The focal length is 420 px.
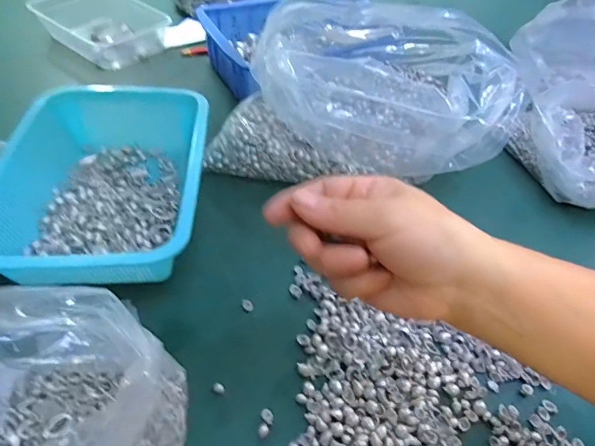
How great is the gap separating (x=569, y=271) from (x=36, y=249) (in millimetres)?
452

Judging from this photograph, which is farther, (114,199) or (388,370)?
(114,199)

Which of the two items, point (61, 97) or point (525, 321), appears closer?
point (525, 321)

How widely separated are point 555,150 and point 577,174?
0.122ft

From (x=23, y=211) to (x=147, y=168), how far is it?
0.137 metres

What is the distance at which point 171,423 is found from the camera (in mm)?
320

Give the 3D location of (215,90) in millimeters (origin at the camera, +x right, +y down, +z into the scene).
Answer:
(-133, -215, 675)

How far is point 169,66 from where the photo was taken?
70.0 cm

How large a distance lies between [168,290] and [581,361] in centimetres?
33.2

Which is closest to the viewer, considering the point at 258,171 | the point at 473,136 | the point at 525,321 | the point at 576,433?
the point at 525,321

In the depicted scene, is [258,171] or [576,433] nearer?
[576,433]

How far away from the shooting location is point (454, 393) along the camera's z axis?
0.352 m

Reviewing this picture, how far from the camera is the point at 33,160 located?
46.2cm

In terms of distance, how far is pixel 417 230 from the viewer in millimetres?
217

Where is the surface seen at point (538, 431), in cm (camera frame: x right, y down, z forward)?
(19.2, 16.6, 33.4)

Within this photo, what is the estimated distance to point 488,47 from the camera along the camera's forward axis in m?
0.462

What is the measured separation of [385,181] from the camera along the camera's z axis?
0.825 ft

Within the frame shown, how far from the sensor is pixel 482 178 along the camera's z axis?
610 mm

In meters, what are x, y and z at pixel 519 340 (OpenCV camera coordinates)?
(0.122, 0.064, 0.228)

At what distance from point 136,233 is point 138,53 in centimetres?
40.2

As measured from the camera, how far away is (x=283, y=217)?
9.48 inches

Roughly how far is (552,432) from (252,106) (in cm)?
44.6

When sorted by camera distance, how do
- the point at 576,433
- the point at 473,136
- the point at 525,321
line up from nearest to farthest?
the point at 525,321
the point at 576,433
the point at 473,136
